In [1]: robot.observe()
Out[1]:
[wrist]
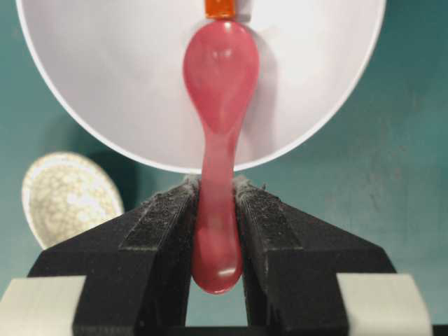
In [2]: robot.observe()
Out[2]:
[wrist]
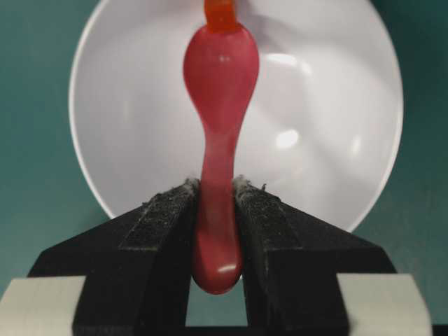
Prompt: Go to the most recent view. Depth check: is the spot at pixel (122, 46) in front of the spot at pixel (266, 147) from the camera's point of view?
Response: Yep

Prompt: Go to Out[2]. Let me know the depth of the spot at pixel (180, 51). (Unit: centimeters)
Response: 24.9 cm

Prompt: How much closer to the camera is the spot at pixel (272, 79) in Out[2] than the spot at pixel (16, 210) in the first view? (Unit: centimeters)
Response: 5.3 cm

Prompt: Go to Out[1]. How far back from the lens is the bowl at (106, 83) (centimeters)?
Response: 22.4 cm

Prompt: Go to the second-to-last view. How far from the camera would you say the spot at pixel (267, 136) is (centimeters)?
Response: 20.9 cm

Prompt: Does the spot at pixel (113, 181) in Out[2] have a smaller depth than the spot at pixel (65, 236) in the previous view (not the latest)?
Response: Yep

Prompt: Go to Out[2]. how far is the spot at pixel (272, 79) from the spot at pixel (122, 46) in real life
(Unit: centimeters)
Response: 8.3 cm

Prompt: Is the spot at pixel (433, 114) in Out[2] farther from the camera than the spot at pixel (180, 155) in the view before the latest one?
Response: Yep

